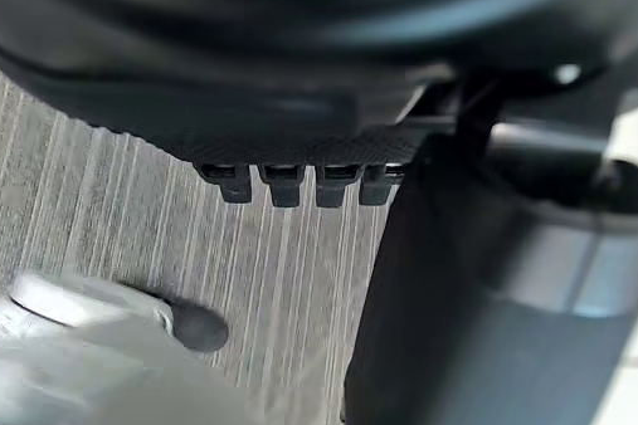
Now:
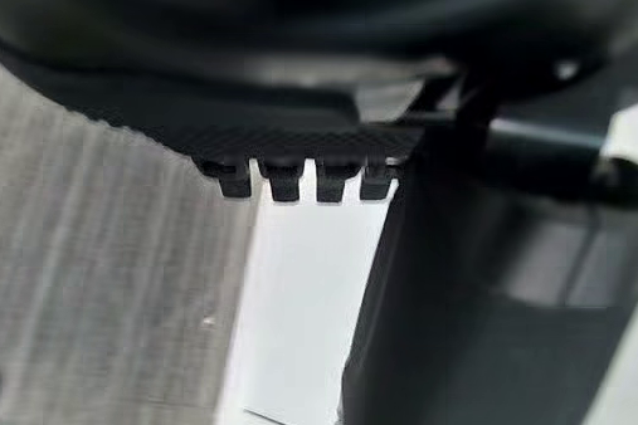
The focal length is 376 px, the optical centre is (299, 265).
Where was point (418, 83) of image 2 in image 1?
on the gripper
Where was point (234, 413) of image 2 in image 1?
hidden
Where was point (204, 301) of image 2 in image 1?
hidden
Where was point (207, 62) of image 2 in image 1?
on the gripper
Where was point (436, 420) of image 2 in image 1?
on the gripper
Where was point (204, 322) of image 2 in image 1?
hidden
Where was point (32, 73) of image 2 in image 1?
on the gripper
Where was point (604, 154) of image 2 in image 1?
on the gripper
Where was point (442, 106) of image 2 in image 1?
on the gripper
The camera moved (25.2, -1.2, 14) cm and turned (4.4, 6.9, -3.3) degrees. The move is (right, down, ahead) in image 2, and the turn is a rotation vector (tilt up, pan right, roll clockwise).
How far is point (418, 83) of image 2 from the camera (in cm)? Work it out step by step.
In image 1: it moves with the camera, so can't triangulate
Estimated depth ≈ 4.7 cm
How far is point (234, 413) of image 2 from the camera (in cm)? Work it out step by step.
In image 1: hidden, so can't triangulate
Estimated depth ≈ 51.1 cm
